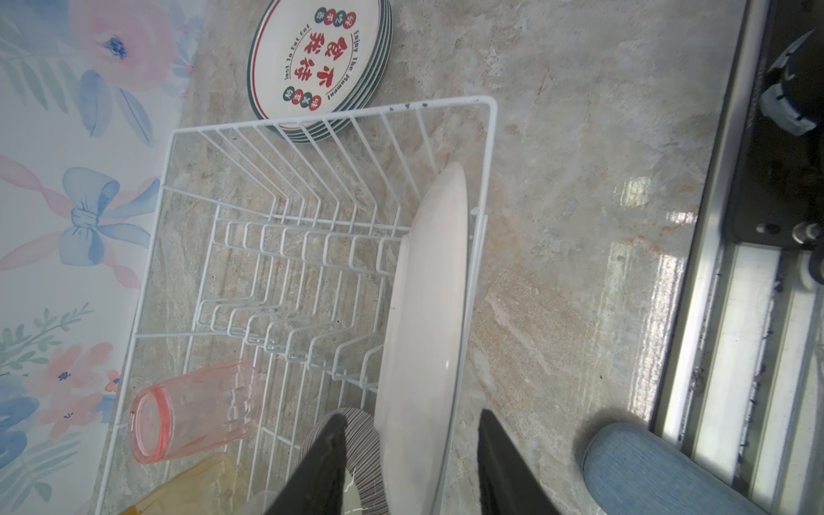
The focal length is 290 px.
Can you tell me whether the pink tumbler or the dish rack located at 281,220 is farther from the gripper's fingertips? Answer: The dish rack
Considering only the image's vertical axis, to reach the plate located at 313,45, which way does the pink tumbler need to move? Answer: Up
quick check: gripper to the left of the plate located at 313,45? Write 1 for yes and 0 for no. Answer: 0
